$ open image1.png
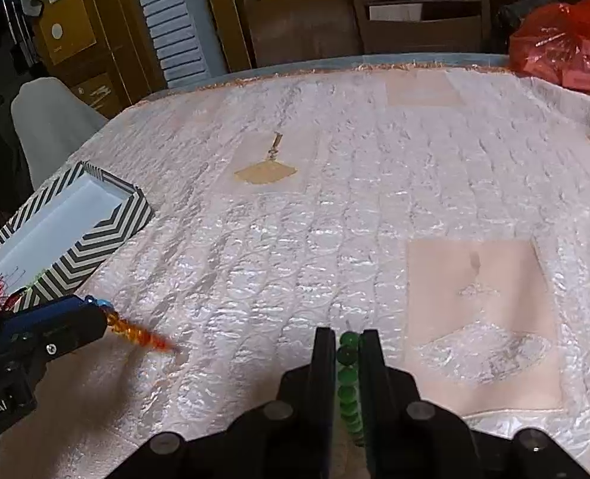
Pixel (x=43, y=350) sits 12.8 centimeters from the camera.
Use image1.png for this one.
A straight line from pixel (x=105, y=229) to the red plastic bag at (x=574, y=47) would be 64.4 centimeters long.
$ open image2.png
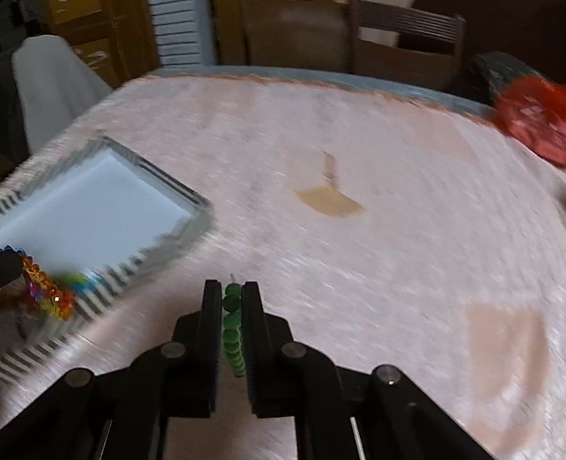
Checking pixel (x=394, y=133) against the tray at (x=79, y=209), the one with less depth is the tray at (x=79, y=209).
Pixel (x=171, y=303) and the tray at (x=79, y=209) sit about 18.1 centimeters from each other.
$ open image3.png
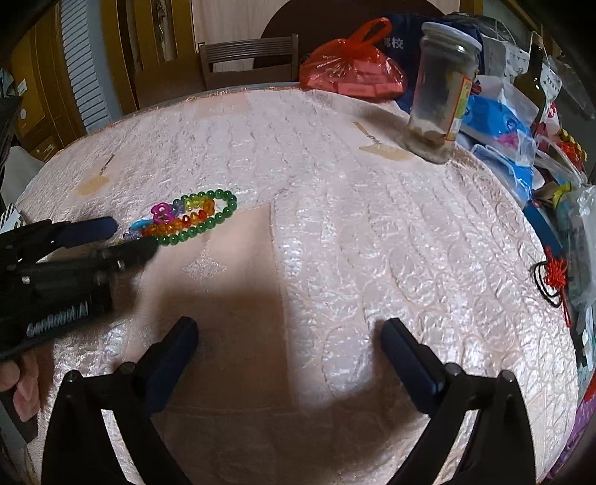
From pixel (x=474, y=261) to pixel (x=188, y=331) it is 19.9 centimeters.
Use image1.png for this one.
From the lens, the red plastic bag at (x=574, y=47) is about 35.8 centimeters away.
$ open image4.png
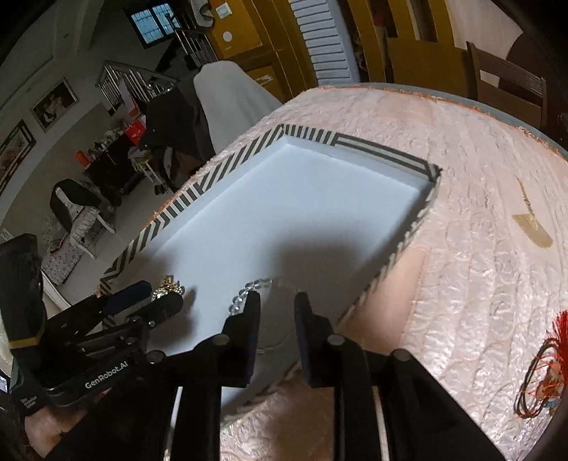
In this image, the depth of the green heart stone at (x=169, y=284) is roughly 20.7 centimeters.
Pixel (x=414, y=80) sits 55.6 centimeters from the camera.
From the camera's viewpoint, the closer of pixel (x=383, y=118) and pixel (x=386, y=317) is pixel (x=386, y=317).
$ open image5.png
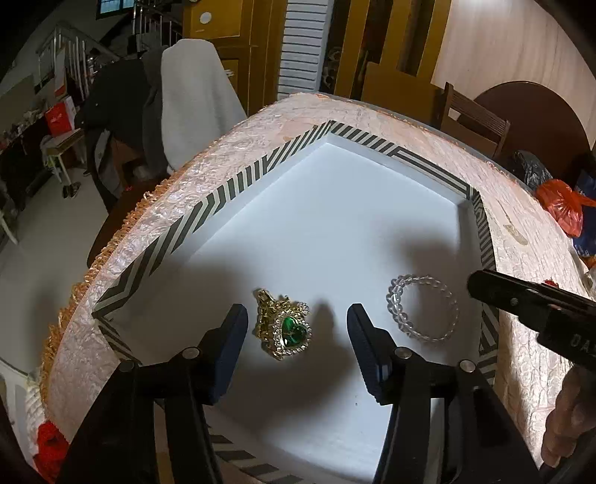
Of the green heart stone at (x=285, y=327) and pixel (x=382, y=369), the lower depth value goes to pixel (x=382, y=369).
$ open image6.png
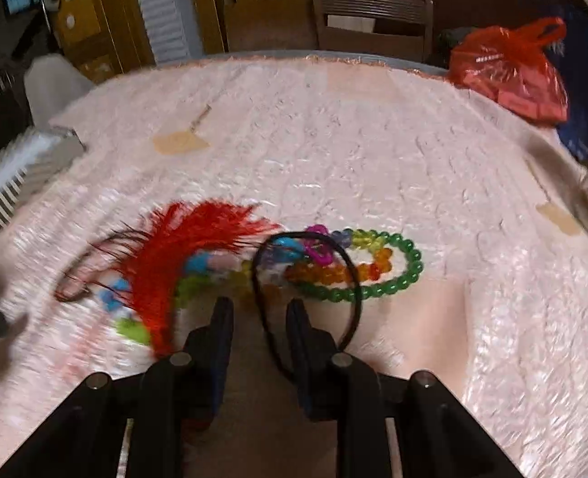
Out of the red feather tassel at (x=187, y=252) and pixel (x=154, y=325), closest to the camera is pixel (x=154, y=325).
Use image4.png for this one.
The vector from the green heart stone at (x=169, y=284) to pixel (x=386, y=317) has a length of 20.4 centimeters.
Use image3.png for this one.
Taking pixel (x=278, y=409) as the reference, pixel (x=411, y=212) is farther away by 7.7 centimeters.
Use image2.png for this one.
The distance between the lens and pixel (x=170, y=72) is 62.4 centimeters.
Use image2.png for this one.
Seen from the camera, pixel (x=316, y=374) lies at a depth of 7.1 centimeters.
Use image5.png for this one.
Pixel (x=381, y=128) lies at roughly 39.2 centimeters from the camera.
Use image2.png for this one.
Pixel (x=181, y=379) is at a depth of 6.9 centimeters.
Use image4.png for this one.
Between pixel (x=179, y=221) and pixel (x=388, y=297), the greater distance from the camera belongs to pixel (x=179, y=221).
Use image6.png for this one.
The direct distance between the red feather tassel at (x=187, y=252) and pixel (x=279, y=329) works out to 6.5 centimeters.
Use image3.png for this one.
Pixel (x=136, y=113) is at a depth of 41.3 centimeters.
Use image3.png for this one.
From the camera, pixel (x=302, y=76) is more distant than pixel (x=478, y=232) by 22.8 centimeters.
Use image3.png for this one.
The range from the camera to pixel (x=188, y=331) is 9.6 centimeters.
